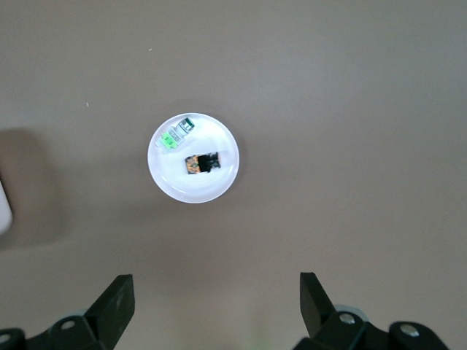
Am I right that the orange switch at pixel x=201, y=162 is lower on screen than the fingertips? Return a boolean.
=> False.
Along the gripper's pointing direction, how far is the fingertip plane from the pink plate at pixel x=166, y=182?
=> Looks like 43.0 centimeters.
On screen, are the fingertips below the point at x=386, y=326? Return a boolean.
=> False.
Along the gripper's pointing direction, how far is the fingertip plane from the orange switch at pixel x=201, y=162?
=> Looks like 40.4 centimeters.
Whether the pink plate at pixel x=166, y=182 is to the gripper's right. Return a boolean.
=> False
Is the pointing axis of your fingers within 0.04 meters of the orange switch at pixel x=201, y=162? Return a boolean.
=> False
